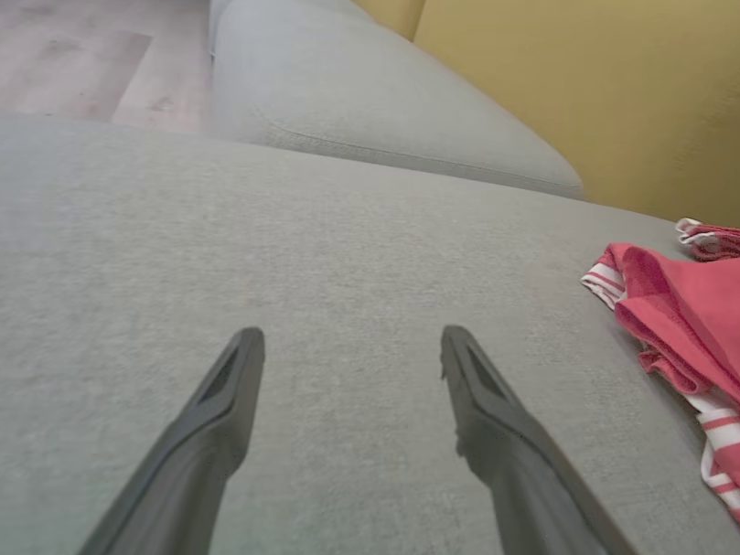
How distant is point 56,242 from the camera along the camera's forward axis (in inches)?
7.72

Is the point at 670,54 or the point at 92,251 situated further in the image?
the point at 670,54

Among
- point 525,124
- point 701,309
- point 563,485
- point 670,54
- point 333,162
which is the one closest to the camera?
point 563,485

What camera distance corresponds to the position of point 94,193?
236 millimetres

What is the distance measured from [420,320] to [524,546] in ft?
0.521

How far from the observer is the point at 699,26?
2.147 ft

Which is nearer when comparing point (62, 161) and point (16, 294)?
point (16, 294)

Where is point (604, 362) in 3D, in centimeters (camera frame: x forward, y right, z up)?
(24.3, 12.7, -4.6)

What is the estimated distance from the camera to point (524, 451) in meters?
0.073

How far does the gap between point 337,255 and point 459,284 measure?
7.2cm

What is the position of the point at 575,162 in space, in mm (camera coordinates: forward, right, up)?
(820, 366, 205)

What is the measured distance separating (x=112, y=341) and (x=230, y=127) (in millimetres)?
539

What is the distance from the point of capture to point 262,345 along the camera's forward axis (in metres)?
0.100

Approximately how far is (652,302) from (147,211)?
288mm

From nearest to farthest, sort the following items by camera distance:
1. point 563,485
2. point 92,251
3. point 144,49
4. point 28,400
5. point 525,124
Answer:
point 563,485
point 28,400
point 92,251
point 525,124
point 144,49

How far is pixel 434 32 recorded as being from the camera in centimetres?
139.7

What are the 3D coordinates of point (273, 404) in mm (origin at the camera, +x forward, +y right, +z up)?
(163, -36, -48)

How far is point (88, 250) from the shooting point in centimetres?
19.8

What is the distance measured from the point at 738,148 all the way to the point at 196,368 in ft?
2.656

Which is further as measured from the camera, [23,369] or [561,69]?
[561,69]

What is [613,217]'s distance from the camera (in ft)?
1.568

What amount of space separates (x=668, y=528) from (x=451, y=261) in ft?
0.548

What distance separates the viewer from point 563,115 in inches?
34.12
